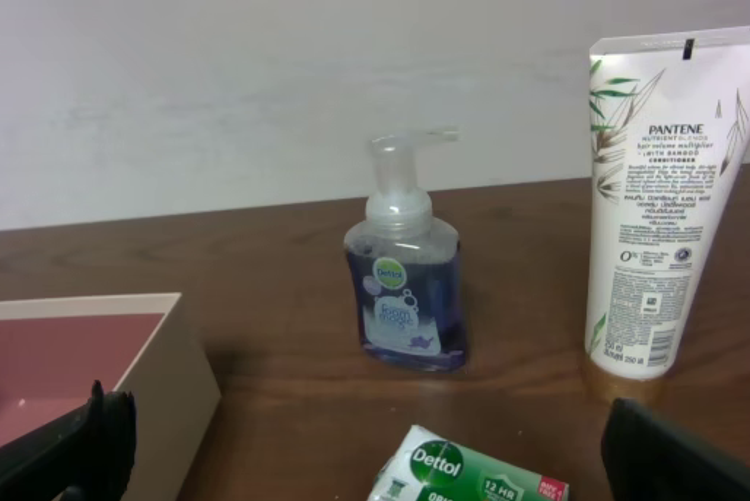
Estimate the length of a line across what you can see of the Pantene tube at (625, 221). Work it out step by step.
Real size ~ 17.0 cm
Endpoints: (585, 332), (696, 33)
Size in the image = sqrt((696 - 585)**2 + (332 - 33)**2) = 319 px
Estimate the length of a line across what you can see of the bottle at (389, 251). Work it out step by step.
Real size ~ 7.4 cm
Endpoints: (346, 253), (458, 248)
Size in the image = sqrt((458 - 346)**2 + (253 - 248)**2) = 112 px
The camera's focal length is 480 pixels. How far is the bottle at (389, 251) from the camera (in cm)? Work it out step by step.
Distance from the camera = focal length * real size / size in the image = 480 * 7.4 / 112 = 31.7 cm
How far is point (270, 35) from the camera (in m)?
0.525
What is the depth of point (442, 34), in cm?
51.3
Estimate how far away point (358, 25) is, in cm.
51.4
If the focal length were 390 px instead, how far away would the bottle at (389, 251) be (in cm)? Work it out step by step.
Distance from the camera = focal length * real size / size in the image = 390 * 7.4 / 112 = 25.8 cm
